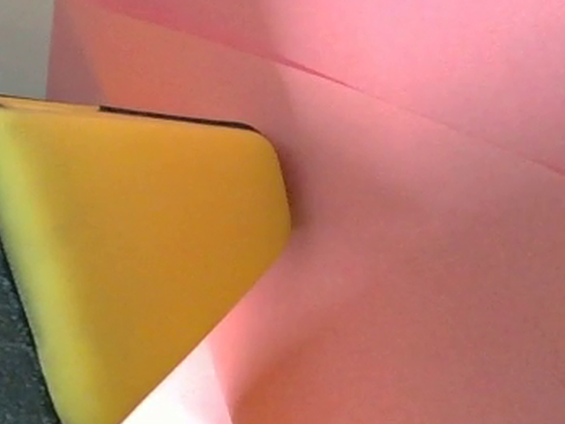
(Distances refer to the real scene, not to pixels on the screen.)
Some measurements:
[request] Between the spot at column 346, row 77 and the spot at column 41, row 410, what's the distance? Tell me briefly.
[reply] I'd say 52 millimeters.
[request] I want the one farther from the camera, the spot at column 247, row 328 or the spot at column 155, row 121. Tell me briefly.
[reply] The spot at column 247, row 328 is the farther one.
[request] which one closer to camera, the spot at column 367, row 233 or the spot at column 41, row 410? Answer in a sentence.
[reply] It looks like the spot at column 41, row 410 is nearer.
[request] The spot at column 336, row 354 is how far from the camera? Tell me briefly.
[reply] Around 89 millimeters.
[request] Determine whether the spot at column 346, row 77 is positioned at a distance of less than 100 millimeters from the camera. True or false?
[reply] true
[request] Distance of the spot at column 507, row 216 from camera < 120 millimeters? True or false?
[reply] true
